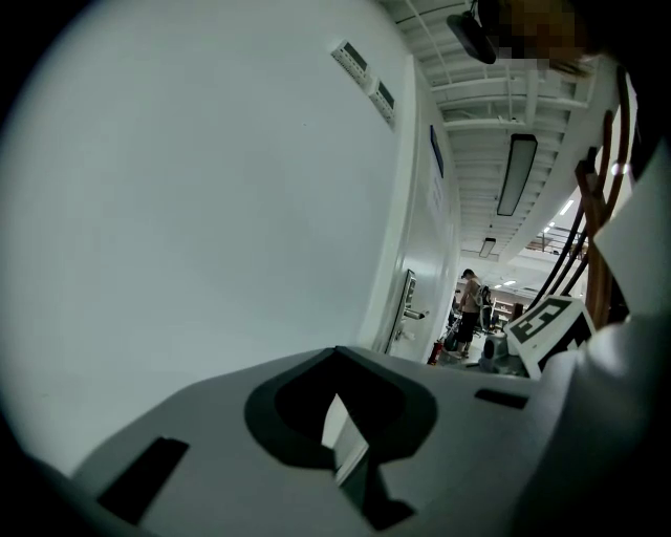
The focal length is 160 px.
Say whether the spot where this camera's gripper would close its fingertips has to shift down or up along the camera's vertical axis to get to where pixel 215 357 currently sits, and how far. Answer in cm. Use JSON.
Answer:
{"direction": "down", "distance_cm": 3.5}

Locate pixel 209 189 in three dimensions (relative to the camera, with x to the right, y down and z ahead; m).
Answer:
(-0.105, -0.066, 0.103)

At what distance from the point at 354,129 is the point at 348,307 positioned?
0.992 ft

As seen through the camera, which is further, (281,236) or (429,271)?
(429,271)

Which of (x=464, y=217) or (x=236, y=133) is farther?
(x=464, y=217)

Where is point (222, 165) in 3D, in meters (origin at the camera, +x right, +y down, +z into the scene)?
(-0.097, -0.089, 0.105)

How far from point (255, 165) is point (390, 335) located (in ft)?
1.670

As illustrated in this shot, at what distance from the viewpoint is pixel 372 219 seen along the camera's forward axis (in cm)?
28.0

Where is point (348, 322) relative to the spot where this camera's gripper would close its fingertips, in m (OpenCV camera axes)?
(0.016, 0.046, 0.168)

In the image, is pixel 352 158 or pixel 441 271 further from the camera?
pixel 441 271

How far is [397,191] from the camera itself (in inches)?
12.47

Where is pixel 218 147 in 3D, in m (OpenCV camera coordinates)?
(-0.101, -0.105, 0.098)

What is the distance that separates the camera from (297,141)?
14.9 centimetres

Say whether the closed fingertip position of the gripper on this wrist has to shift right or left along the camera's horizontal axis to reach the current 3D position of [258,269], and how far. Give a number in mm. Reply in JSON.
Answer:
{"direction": "left", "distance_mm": 84}

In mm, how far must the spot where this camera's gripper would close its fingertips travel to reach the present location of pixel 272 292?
97

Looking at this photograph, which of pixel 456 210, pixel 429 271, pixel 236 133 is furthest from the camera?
pixel 456 210

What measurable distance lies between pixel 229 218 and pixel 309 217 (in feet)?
0.296

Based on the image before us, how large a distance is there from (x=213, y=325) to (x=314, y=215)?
0.161 metres

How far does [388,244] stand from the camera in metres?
0.318

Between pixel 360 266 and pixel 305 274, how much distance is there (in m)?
0.115

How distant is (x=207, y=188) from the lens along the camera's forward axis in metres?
0.102

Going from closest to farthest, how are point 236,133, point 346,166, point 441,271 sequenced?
point 236,133 < point 346,166 < point 441,271

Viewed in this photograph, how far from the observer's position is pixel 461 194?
5.599 feet

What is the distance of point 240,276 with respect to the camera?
0.448 ft

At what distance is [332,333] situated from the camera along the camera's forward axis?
25.1cm

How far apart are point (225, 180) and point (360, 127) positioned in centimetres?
23.8

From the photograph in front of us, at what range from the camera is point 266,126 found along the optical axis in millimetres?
121
